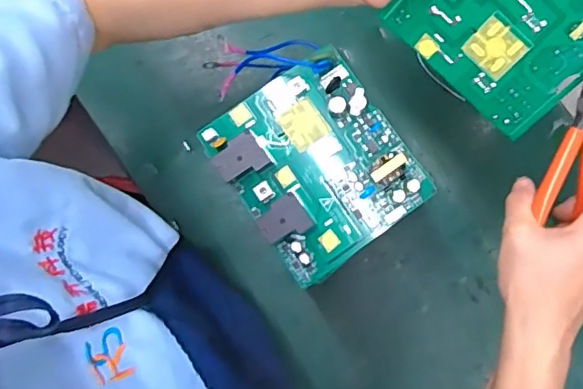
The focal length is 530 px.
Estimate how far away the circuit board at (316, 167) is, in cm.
36.1
